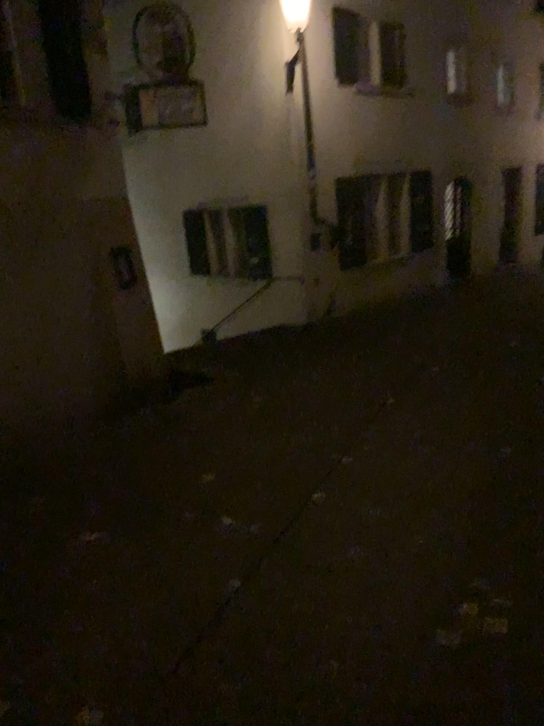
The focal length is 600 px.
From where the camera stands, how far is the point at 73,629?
2570 millimetres

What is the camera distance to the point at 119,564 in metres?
3.13

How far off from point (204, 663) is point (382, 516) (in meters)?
1.56

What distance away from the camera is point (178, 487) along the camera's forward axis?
4145 mm

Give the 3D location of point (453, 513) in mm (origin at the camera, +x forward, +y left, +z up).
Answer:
(3527, -1066, -923)

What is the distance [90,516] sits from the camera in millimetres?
3709

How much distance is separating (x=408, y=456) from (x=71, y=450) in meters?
2.67

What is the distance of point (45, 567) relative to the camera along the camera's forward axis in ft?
10.2

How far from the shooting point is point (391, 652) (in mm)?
2320

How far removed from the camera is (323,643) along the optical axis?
2.41 metres

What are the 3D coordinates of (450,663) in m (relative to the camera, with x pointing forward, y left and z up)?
(2.24, -0.67, -1.14)

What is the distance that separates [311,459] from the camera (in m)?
4.68

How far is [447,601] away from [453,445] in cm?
220

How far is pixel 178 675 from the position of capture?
7.50 feet

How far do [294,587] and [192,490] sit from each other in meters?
1.41

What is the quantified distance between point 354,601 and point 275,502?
1275mm

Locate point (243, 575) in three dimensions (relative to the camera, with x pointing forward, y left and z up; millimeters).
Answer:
(2998, 134, -1094)
